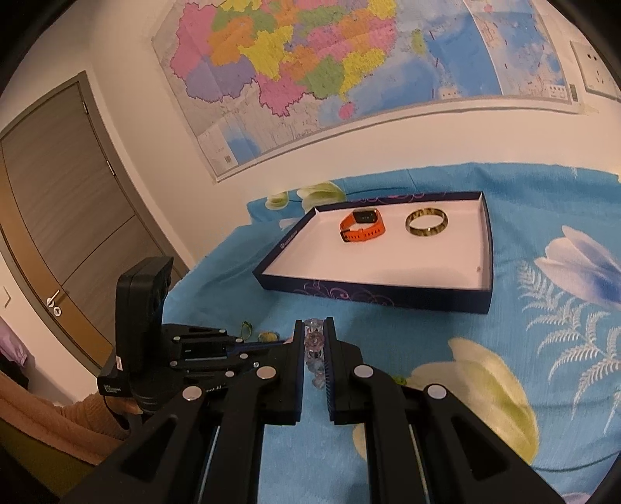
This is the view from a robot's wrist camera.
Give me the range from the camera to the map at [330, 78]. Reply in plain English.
In camera coordinates, the map at [330, 78] has a depth of 32.2 centimetres.
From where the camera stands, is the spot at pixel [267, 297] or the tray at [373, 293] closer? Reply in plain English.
Between the tray at [373, 293] and the spot at pixel [267, 297], the nearer to the camera turns out to be the tray at [373, 293].
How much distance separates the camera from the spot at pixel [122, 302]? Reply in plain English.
The camera sees the spot at pixel [122, 302] at a depth of 11.7 centimetres.
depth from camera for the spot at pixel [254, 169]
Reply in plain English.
Looking through the camera, the spot at pixel [254, 169] is about 57.9 centimetres away.
